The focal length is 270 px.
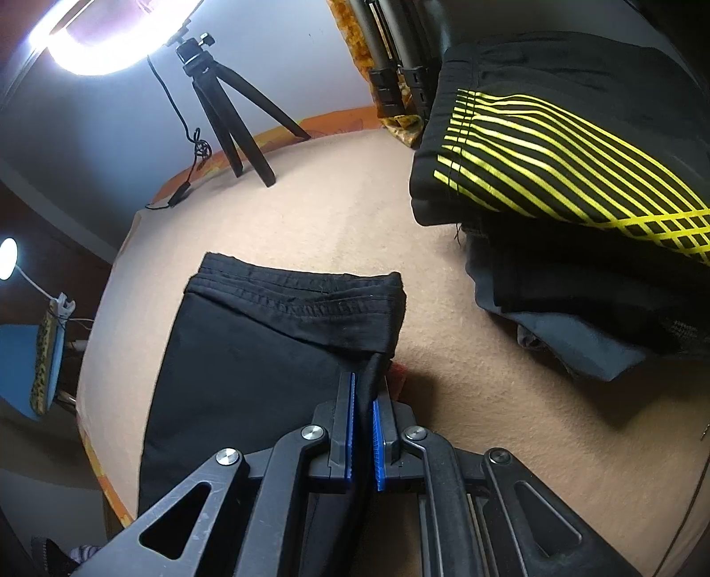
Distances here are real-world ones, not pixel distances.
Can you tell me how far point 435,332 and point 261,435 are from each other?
0.117 metres

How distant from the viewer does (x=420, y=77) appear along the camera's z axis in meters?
0.167

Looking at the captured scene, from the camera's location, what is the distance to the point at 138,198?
62.7 cm

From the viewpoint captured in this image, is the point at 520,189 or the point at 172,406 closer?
the point at 520,189

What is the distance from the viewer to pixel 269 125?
0.351 metres

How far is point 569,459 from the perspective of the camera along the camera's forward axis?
0.102 meters

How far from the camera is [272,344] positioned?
15.1cm

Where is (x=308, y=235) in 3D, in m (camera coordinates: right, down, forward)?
(-0.041, -0.062, 0.222)

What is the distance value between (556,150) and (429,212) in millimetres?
67

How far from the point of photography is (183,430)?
15.8cm

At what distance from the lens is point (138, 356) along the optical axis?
0.864ft

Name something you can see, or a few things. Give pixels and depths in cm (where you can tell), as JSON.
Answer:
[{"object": "bright ring light", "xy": [102, 49]}, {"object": "black tripod", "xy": [226, 111], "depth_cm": 20.7}]

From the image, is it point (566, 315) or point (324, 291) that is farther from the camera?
point (324, 291)

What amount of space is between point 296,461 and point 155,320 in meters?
0.315

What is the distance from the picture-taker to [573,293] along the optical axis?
86mm

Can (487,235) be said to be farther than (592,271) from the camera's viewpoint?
Yes

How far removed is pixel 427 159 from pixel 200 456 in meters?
0.219

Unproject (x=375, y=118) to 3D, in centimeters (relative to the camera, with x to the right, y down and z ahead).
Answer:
(2.1, -22.6, 26.8)
